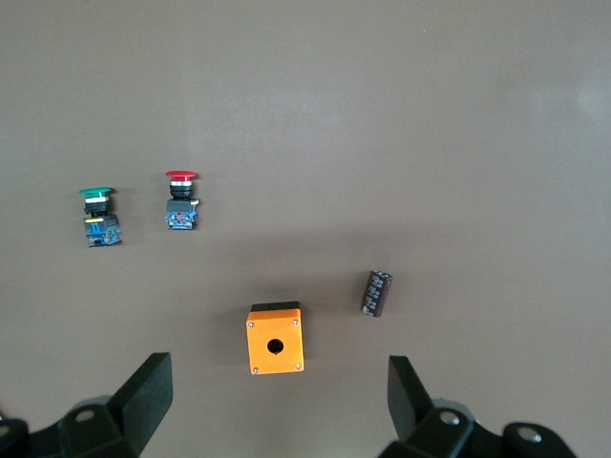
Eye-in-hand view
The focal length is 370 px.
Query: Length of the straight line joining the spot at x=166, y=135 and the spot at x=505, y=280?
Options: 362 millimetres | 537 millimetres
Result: 537 millimetres
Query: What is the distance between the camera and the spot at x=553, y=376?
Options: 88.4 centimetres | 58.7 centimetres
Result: 58.7 centimetres
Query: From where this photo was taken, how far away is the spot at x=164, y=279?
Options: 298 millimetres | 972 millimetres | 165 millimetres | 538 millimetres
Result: 538 millimetres
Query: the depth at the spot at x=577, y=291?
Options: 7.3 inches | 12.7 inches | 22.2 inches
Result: 22.2 inches
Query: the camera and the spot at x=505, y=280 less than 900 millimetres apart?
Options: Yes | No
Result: Yes
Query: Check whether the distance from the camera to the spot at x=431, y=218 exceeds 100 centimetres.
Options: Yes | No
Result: No
